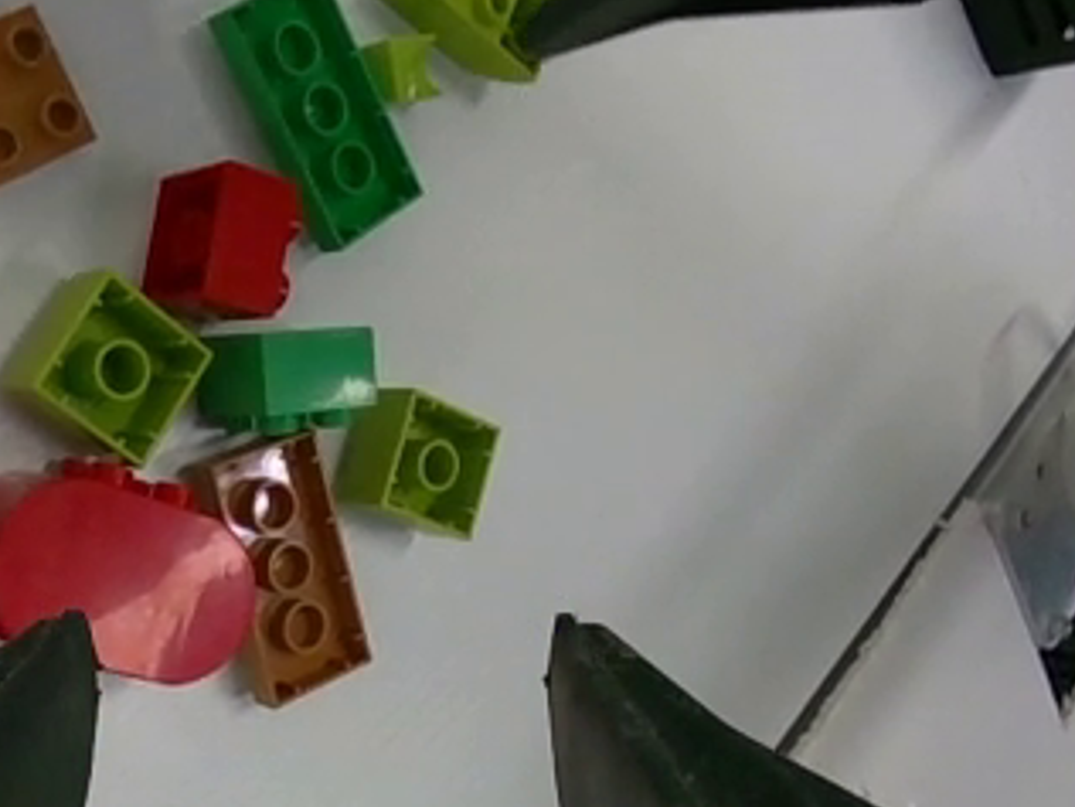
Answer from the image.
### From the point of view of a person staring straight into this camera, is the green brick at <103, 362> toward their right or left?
Right

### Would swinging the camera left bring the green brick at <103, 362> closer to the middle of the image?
Yes

